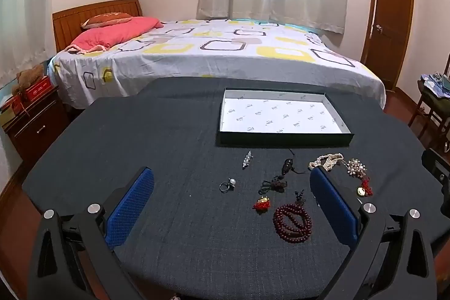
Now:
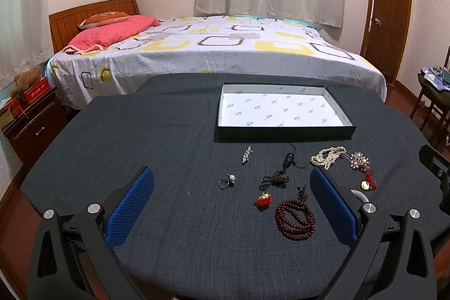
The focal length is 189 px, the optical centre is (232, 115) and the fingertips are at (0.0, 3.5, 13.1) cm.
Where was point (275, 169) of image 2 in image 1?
[274, 174]
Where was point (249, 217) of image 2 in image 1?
[248, 220]
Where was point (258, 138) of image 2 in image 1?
[259, 144]
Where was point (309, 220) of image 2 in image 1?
[305, 224]
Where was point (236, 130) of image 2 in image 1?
[237, 135]
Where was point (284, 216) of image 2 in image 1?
[282, 219]
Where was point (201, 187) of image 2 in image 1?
[202, 190]
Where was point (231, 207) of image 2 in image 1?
[231, 210]
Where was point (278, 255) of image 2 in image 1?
[276, 257]
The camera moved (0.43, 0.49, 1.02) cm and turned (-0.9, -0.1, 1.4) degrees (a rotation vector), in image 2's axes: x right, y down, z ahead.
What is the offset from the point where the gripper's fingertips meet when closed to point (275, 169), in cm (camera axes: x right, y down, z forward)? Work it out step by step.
Same point in image 1: (274, 174)
Lens distortion: small
Corrected for the turn = (274, 174) rotated by (0.9, 0.1, -1.4) degrees = (276, 170)
Parallax in x = 276 - 275 = 1 px, too small to triangulate
Depth by eye ~ 32.9 cm
Right of the camera ~ 7.9 cm
Down from the camera ~ 9.9 cm
From the fingertips = (right, down, depth) - fingertips = (7.9, 9.9, 32.9) - (0.0, 3.5, 13.1) = (7.9, 6.4, 19.8) cm
Would closing now pinch that exact spot? no
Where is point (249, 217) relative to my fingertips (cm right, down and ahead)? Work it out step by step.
Same point in image 1: (248, 220)
Lens distortion: too large to triangulate
Depth by eye ~ 25.2 cm
Right of the camera ~ 2.5 cm
Down from the camera ~ 15.3 cm
From the fingertips = (right, down, depth) - fingertips = (2.5, 15.3, 25.2) - (0.0, 3.5, 13.1) = (2.5, 11.8, 12.1) cm
Would closing now pinch that exact spot? no
